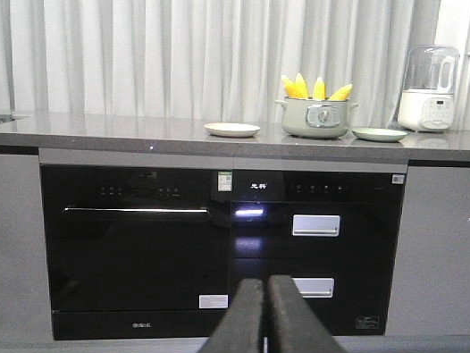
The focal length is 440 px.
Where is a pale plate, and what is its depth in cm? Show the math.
Pixel: (233, 130)
Opposite edges: (206, 130), (258, 130)
Span in the image = 258 - 206 = 52 px
Physical span: about 17.5 cm
Depth = focal length * physical span / span in the image = 440 * 17.5 / 52 = 148.1 cm
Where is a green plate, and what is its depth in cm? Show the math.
Pixel: (378, 135)
Opposite edges: (352, 133), (404, 137)
Span in the image = sqrt((404 - 352)^2 + (137 - 133)^2) = 52 px
Physical span: about 18.2 cm
Depth = focal length * physical span / span in the image = 440 * 18.2 / 52 = 154.0 cm
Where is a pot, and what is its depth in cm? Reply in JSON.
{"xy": [314, 118], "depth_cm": 149.4}
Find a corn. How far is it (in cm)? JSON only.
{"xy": [316, 88], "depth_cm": 167.5}
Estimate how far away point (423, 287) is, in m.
1.624
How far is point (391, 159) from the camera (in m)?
1.467
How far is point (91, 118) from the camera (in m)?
1.791
